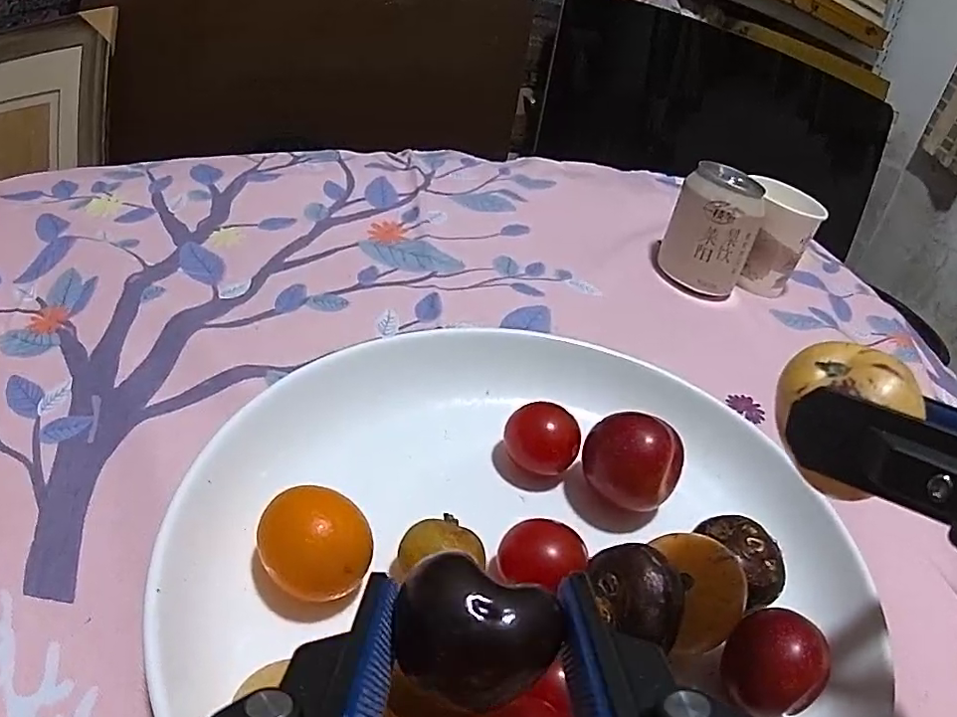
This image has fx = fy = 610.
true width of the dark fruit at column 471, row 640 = 3.1 centimeters
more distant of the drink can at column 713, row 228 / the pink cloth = The drink can
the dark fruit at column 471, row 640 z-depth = 10.4 centimeters
